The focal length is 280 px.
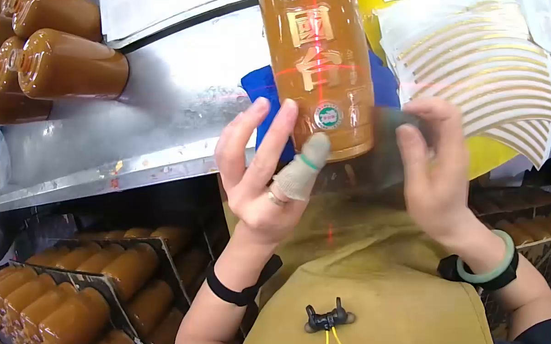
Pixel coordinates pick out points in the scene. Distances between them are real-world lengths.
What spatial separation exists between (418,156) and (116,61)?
407 mm

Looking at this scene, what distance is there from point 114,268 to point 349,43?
2.072 feet

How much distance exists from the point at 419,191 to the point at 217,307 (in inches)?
10.74

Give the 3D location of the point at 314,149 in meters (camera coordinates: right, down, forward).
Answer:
(0.030, -0.017, 0.214)

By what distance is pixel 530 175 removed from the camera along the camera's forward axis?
0.916 metres

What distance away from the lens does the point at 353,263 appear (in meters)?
0.303

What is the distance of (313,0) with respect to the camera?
0.175 meters

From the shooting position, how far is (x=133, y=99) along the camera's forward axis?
14.36 inches

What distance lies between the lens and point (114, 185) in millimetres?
398

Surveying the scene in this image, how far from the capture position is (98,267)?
21.15 inches

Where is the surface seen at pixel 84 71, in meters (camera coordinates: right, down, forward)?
(-0.285, -0.139, 0.325)

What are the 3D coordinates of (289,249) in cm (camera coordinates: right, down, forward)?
(1.9, 11.3, 40.0)

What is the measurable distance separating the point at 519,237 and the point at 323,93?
2.497 feet

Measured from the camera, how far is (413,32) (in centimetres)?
26.4

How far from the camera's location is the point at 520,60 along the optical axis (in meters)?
0.240

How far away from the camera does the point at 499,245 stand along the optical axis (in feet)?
0.730

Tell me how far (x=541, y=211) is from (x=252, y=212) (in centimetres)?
101.8
